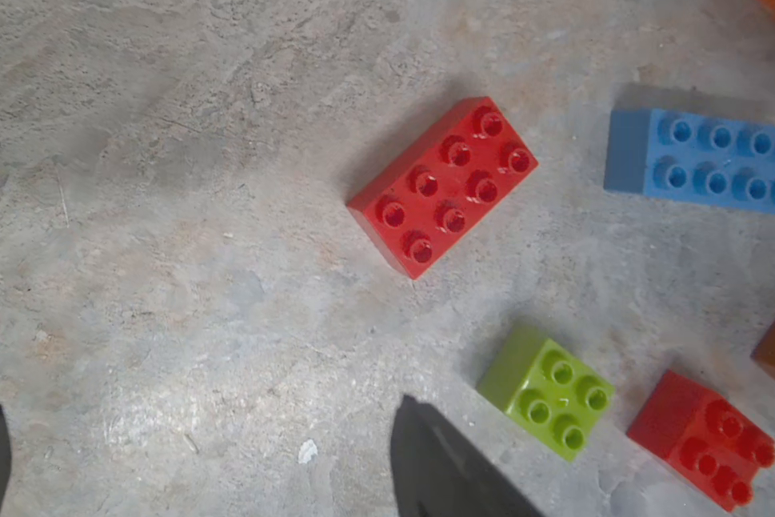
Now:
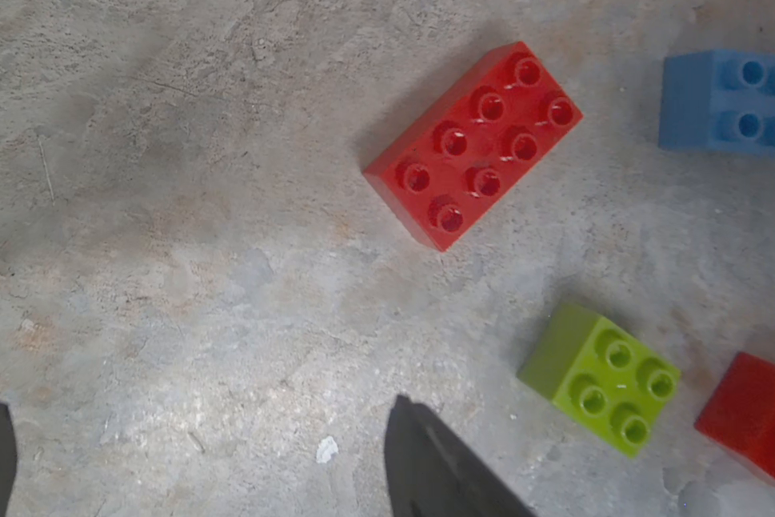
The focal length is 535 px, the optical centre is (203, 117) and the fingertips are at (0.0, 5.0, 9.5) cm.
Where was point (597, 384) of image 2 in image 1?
[543, 397]
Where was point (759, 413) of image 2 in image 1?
[680, 424]
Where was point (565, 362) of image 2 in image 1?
[516, 377]
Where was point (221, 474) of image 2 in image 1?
[212, 472]
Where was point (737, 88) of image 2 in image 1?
[669, 144]
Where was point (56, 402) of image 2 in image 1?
[66, 406]
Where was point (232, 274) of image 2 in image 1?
[227, 293]
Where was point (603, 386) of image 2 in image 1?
[548, 400]
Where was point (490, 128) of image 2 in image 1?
[458, 172]
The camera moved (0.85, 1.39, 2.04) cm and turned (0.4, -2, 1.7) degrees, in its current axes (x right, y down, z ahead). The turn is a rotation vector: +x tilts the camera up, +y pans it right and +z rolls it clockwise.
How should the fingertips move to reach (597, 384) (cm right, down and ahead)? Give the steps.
In image 1: (543, 397)
Lens distortion: small, but non-square pixels can throw off triangulation
Depth ≈ 17.0 cm
Right of the camera ≈ 12.6 cm
Down from the camera ≈ 7.9 cm
Offset = (right, down, depth) − fingertips = (12.6, 7.9, 17.0) − (0.0, 5.0, 9.5) = (12.6, 2.9, 7.5) cm
Would closing now pinch that exact spot? no
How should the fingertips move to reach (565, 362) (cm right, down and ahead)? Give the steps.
In image 1: (516, 377)
Lens distortion: small, but non-square pixels can throw off triangulation
Depth ≈ 17.4 cm
Right of the camera ≈ 11.8 cm
Down from the camera ≈ 7.4 cm
Offset = (right, down, depth) − fingertips = (11.8, 7.4, 17.4) − (0.0, 5.0, 9.5) = (11.8, 2.4, 7.9) cm
Would closing now pinch that exact spot? no
